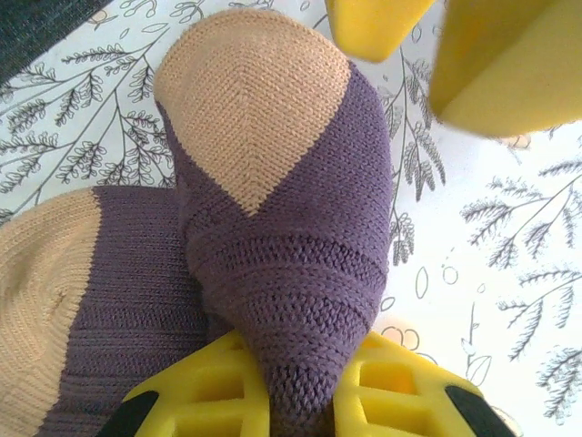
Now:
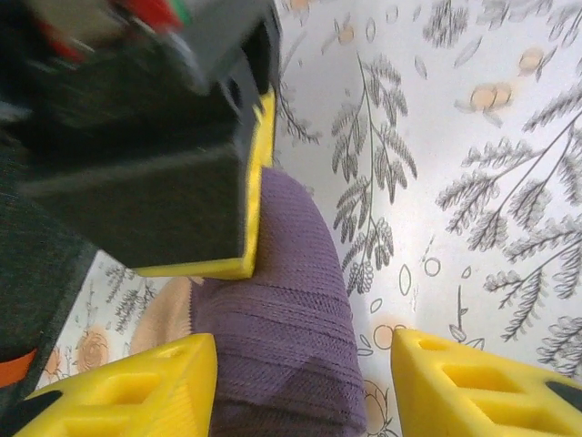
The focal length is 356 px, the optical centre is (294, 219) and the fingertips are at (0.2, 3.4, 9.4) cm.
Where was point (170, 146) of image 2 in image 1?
out of view
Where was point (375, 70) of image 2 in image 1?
[416, 69]
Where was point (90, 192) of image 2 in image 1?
out of view
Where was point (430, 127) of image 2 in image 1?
[462, 143]
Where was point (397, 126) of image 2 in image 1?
[431, 130]
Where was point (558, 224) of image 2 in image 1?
[558, 262]
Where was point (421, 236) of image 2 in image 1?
[443, 242]
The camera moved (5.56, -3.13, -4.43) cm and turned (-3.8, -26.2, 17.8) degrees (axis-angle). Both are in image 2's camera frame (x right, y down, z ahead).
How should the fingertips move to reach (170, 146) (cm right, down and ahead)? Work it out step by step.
Same point in image 1: out of view, so can't triangulate
Depth ≈ 7.4 cm
Right of the camera = (x - centre x) · depth / focal length = (170 - 294) · 7.4 / 356 = -2.6 cm
Down from the camera = (y - centre y) · depth / focal length = (146 - 219) · 7.4 / 356 = -1.5 cm
From the fingertips = (right, down, depth) - fingertips = (-2.6, -1.5, 7.4) - (0.2, 3.4, 9.4) = (-2.8, -4.9, -2.0) cm
Would closing now pinch that exact spot? no
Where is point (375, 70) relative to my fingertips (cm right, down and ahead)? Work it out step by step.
Same point in image 1: (416, 69)
Lens distortion: small
Without the rotation = (416, 69) rotated by (3.8, 26.2, -17.8) degrees = (573, -81)
Disparity in x = 573 - 375 = 198 px
Pixels from centre = 573 - 294 = 279 px
Depth = (focal length · move right - pixels from centre · move ahead) / disparity = (356 · 5.56 - 279 · (-4.43)) / 198 = (1979.36 - (-1235.97)) / 198 = 3215.33 / 198 = 16.2 cm
Right of the camera = (x - centre x) · depth / focal length = (375 - 294) · 16.2 / 356 = 3.7 cm
Down from the camera = (y - centre y) · depth / focal length = (70 - 219) · 16.2 / 356 = -6.8 cm
From the fingertips = (right, down, depth) - fingertips = (3.7, -6.8, 16.2) - (0.2, 3.4, 9.4) = (3.5, -10.2, 6.8) cm
Would closing now pinch that exact spot? no
